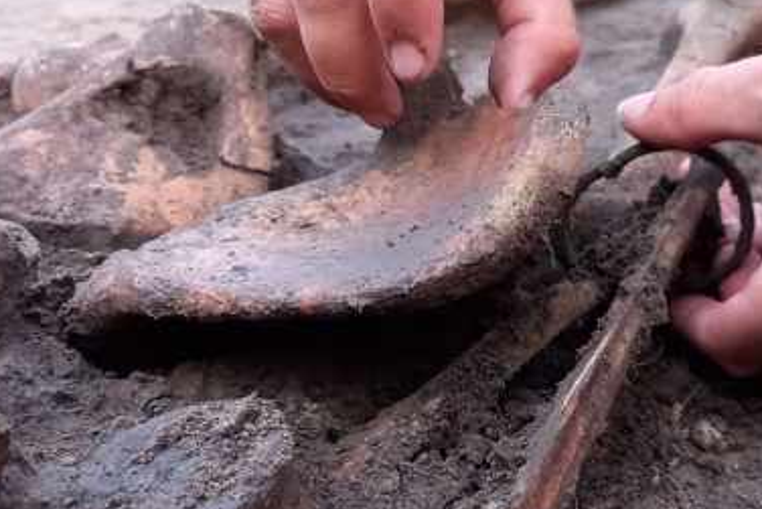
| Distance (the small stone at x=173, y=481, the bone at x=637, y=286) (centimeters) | 18.2 |
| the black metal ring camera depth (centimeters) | 65.8 |
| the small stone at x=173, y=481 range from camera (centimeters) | 49.1 |
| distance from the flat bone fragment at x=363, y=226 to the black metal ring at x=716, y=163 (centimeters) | 13.9 |
